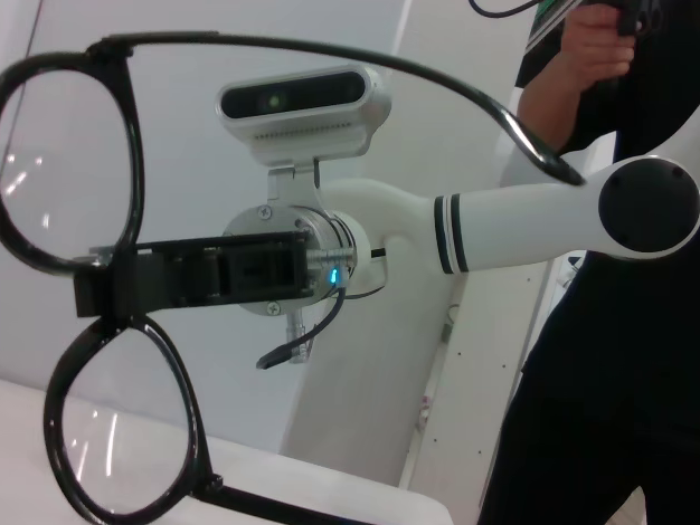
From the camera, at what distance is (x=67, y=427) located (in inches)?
26.44

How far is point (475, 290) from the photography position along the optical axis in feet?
6.18

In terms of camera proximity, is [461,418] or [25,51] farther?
[461,418]

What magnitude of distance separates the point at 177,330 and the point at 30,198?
215mm

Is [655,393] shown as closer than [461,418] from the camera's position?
Yes

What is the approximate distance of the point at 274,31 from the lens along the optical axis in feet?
2.52

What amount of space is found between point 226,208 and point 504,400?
4.326 ft

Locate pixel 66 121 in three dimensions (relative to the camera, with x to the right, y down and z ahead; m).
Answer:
(-0.311, -0.156, 0.751)

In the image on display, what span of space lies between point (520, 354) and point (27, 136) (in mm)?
1447

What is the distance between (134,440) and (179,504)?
0.14 metres

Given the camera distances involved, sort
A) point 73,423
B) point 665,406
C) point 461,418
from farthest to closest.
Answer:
point 461,418 → point 665,406 → point 73,423

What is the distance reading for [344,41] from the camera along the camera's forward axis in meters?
0.77

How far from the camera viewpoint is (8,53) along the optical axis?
28.49 inches

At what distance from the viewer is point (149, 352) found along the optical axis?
0.76 m

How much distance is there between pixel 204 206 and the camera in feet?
2.48

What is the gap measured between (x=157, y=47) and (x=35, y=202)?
0.22 metres

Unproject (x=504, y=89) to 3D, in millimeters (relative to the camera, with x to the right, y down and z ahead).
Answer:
(394, -441, 1753)

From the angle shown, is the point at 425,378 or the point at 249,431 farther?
the point at 425,378

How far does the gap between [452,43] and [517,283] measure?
661mm

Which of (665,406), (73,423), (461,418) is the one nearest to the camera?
(73,423)

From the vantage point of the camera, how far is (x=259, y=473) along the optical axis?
2.273 ft

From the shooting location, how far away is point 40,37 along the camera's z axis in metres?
0.75

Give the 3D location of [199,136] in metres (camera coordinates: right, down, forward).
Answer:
(-0.167, -0.140, 0.758)
